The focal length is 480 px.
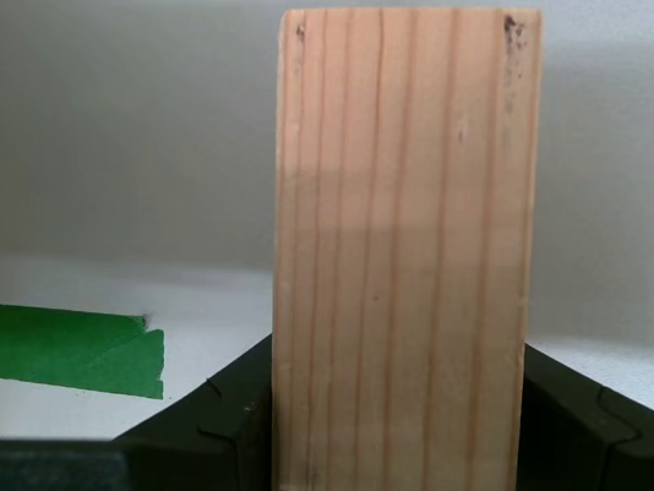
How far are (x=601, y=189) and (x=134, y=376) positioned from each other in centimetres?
15.0

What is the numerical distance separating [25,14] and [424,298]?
0.16m

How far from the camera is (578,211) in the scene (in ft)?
0.39

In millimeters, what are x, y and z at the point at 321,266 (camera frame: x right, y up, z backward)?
(-1, -3, -71)

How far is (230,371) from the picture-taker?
7.8cm

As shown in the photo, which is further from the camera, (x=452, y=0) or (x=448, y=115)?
(x=452, y=0)

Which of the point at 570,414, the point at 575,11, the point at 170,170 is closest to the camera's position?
the point at 570,414

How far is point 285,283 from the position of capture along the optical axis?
0.236 ft

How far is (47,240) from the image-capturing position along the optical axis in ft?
0.53

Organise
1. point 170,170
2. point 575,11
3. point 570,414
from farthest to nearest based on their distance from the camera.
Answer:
point 170,170 → point 575,11 → point 570,414

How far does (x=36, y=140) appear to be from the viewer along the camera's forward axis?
0.522 ft

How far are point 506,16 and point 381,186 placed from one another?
0.096ft

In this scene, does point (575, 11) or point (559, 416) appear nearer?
point (559, 416)

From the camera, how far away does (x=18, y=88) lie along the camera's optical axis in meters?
0.16

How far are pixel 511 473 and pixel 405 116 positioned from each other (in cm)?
5.5

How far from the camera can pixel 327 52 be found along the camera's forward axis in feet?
0.23

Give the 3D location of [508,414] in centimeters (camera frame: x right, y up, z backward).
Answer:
(2.7, -2.5, -6.8)

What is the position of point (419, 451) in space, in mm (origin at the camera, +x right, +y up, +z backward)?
(14, -31, -71)

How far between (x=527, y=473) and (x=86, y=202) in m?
0.15

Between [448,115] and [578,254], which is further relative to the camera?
[578,254]

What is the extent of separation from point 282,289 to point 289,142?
0.02 meters

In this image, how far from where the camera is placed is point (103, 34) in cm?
15.0

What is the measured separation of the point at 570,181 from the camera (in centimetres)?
11.9
